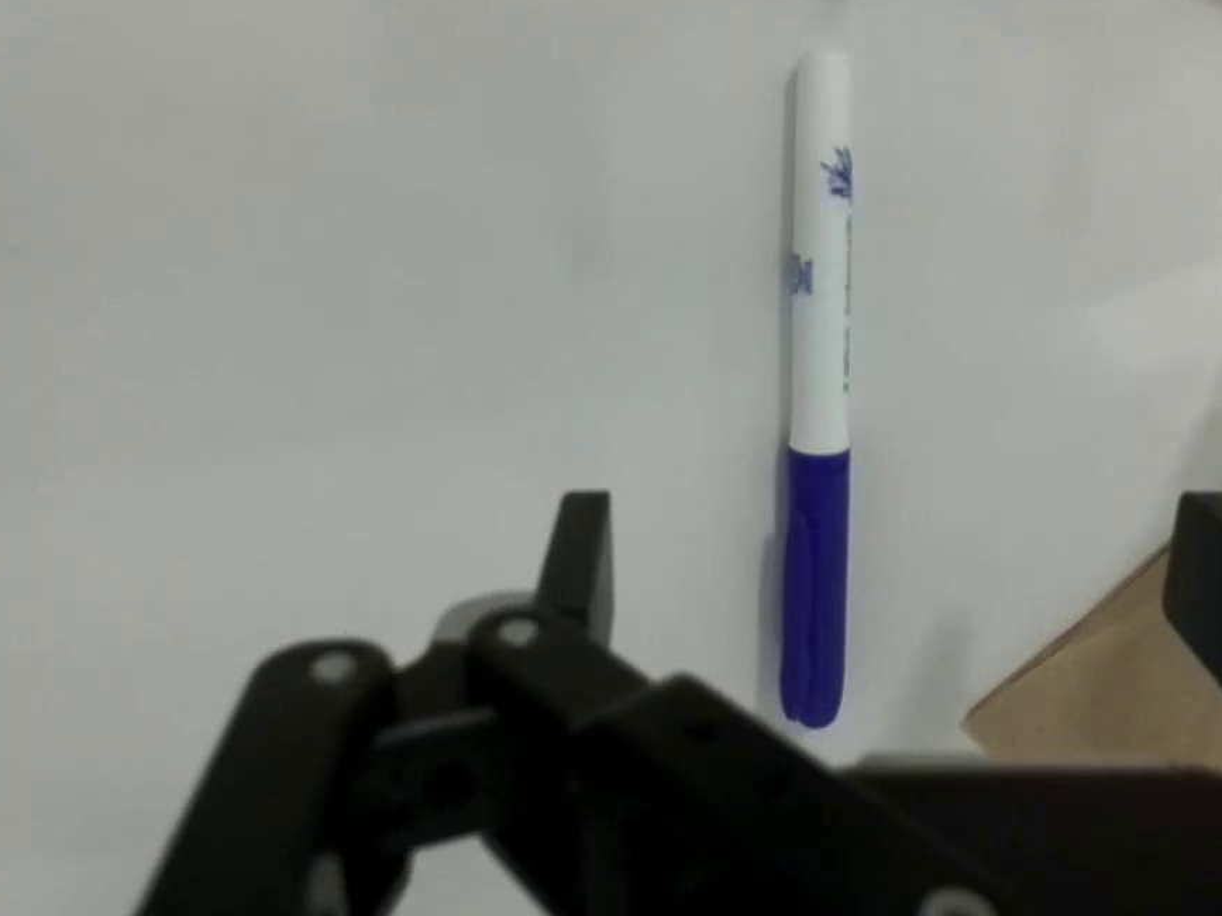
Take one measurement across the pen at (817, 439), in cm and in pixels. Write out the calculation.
True size ≈ 13.7 cm
Endpoints: (812, 726), (825, 50)
Size in pixels = √((825 - 812)² + (726 - 50)²) = 676 px
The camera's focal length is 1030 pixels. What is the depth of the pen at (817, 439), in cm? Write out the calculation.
Depth = focal length × true size / size in pixels = 1030 × 13.7 / 676 = 20.9 cm
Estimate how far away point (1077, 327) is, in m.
0.208
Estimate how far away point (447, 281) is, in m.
0.190
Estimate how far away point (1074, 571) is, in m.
0.227
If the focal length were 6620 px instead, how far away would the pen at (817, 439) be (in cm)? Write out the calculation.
Depth = focal length × true size / size in pixels = 6620 × 13.7 / 676 = 134.2 cm
